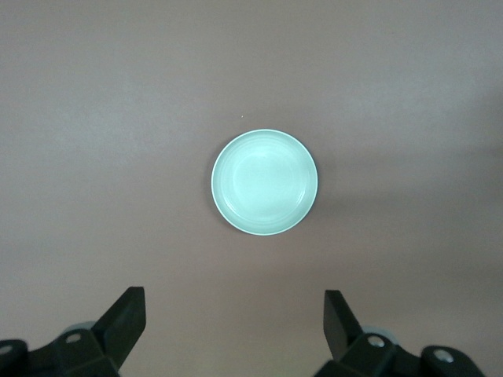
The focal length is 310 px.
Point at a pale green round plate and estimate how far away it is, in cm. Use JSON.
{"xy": [264, 177], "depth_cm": 53.5}
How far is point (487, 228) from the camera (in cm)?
54.7
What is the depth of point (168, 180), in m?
0.54
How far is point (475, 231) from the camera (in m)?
0.55
